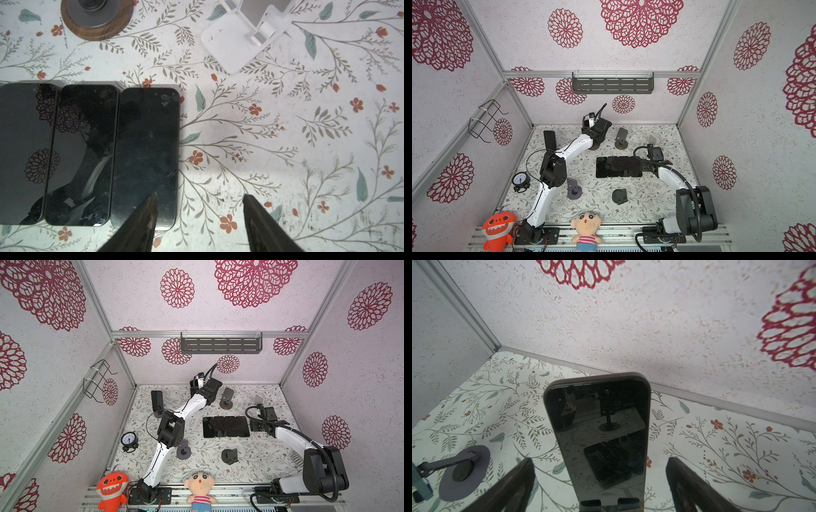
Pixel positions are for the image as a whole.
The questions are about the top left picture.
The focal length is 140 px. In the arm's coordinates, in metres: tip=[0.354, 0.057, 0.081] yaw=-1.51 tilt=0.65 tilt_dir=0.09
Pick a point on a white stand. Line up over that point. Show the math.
White stand: pixel (236, 43)
Where the gripper would land: (200, 180)
Offset right in the image ≈ 0.046 m
Offset up in the image ≈ 0.156 m
Image right, in the arm's axes = (cos(yaw), sin(yaw)) = (cos(-1.51), sin(-1.51)) = (0.061, -0.998)
Image up, in the arm's axes = (-sin(yaw), cos(yaw)) = (0.998, 0.061)
Move = offset right × image right + offset up × image up = 0.046 × (0.061, -0.998) + 0.156 × (0.998, 0.061) = (0.158, -0.036) m
New position = tip + move = (0.354, 0.057) + (0.158, -0.036) = (0.512, 0.021) m
Length of the move = √(0.158² + (-0.036)²) = 0.162 m
Lined up already (within 0.02 m)? 0.162 ≥ 0.02, so no
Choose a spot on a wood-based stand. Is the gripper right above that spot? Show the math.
Wood-based stand: pixel (95, 19)
Where the gripper would land: (200, 180)
Offset right in the image ≈ -0.133 m
Offset up in the image ≈ 0.186 m
Image right, in the arm's axes = (cos(yaw), sin(yaw)) = (cos(-1.51), sin(-1.51)) = (0.061, -0.998)
Image up, in the arm's axes = (-sin(yaw), cos(yaw)) = (0.998, 0.061)
Move = offset right × image right + offset up × image up = -0.133 × (0.061, -0.998) + 0.186 × (0.998, 0.061) = (0.178, 0.144) m
New position = tip + move = (0.354, 0.057) + (0.178, 0.144) = (0.532, 0.201) m
Length of the move = √(0.178² + 0.144²) = 0.229 m
Lined up (within 0.02 m)? 0.229 ≥ 0.02, so no
